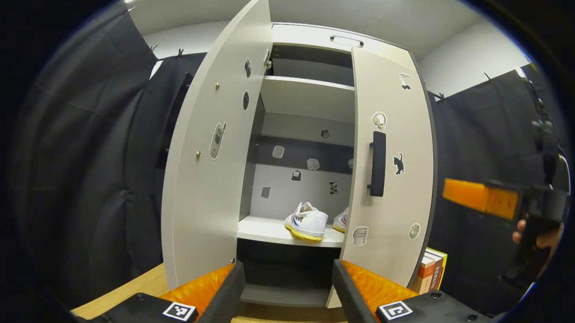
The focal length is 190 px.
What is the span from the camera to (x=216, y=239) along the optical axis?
0.26m

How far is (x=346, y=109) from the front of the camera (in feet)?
2.01

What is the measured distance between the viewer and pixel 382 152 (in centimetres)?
35.3

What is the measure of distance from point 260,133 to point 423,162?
558mm

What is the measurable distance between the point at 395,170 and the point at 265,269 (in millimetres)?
505

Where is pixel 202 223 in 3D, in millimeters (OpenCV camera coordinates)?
(-108, 87, 207)

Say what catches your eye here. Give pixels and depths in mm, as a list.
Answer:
- shoe cabinet (301, 159): 707 mm

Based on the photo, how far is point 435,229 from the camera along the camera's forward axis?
0.78 metres

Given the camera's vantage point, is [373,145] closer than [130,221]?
Yes

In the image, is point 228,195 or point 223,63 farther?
point 228,195

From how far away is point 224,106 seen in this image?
9.74 inches

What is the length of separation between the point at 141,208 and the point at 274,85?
93.0 centimetres

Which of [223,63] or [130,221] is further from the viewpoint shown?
[130,221]

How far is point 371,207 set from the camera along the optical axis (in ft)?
1.17

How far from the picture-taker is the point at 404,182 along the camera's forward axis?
37.2 cm

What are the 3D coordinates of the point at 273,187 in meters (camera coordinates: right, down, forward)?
(-0.052, 0.112, 0.694)

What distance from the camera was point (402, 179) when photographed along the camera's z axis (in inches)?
14.67

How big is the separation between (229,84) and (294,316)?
67.1 centimetres
